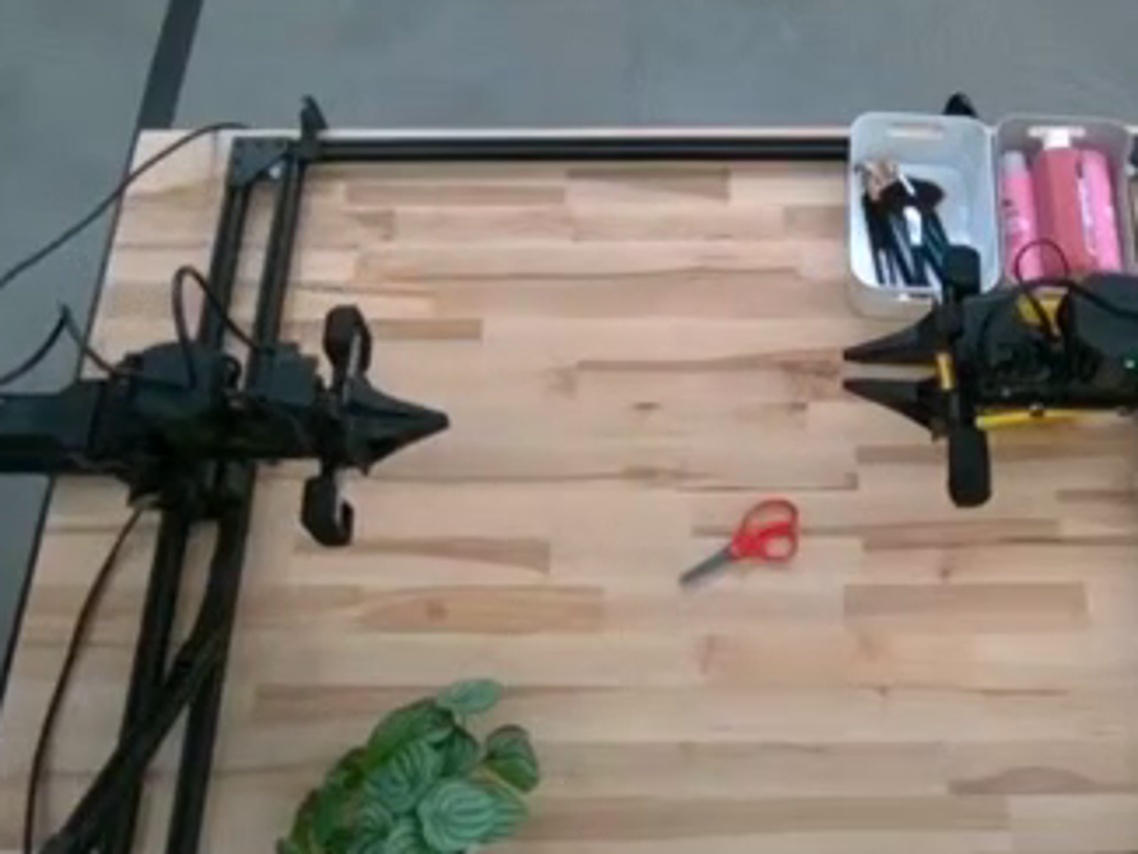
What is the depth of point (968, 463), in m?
0.748
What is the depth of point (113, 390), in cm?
78.7
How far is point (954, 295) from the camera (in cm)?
84.3
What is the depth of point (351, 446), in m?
0.847
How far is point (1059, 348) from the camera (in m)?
0.781
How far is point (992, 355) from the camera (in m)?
0.731
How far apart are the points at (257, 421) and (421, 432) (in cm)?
12.3
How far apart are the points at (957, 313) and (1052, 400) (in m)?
0.091
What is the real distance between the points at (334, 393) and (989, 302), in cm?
50.1
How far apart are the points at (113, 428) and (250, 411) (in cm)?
10.2
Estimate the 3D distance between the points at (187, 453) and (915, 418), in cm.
55.4
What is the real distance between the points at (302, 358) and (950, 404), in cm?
47.4
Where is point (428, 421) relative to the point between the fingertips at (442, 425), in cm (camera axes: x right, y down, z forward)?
-1.0, -0.4, -0.7
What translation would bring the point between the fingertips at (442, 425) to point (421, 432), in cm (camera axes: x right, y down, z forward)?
-1.5, 0.5, -0.9
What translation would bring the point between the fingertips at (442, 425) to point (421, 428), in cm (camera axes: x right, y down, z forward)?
-1.4, 0.2, -1.1
